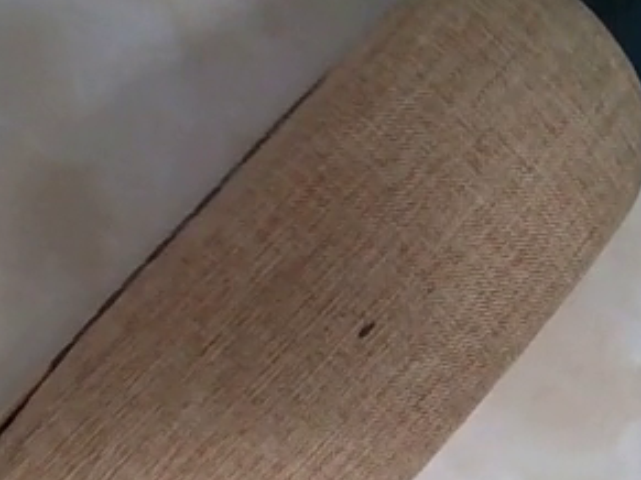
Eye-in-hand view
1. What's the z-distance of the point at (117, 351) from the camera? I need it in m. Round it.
0.14 meters.
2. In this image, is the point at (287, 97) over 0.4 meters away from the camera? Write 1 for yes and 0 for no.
0
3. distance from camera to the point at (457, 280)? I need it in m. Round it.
0.16 meters.
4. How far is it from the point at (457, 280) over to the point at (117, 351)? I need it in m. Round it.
0.06 meters.
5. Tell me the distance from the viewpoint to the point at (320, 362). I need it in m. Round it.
0.15 meters.
